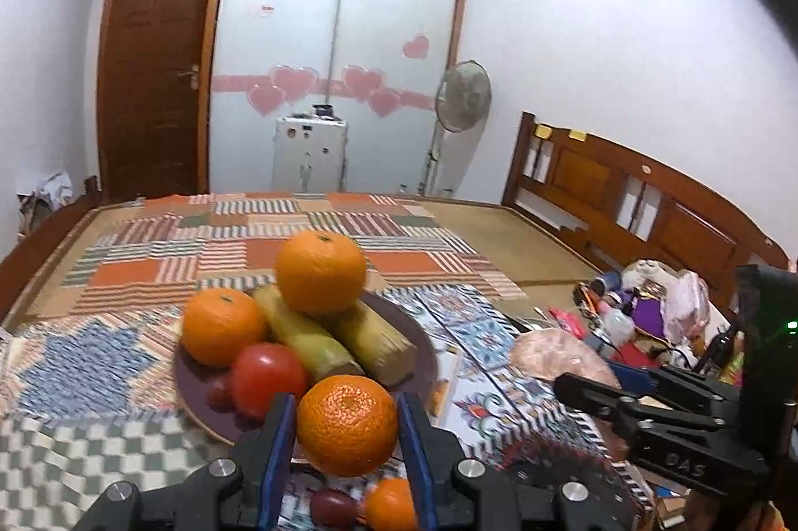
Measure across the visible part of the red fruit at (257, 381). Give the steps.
True span ≈ 4.5 cm
Opposite edges: (232, 396), (298, 359)
Apparent span = sqrt((298 - 232)^2 + (396 - 359)^2) = 76 px
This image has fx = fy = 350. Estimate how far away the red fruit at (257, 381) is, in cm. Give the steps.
Depth = focal length * true span / apparent span = 350 * 4.5 / 76 = 20.7 cm
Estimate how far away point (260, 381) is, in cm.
19.2
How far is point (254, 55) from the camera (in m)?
1.57
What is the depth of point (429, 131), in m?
2.10
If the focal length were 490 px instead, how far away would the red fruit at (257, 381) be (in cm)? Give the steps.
Depth = focal length * true span / apparent span = 490 * 4.5 / 76 = 29.0 cm
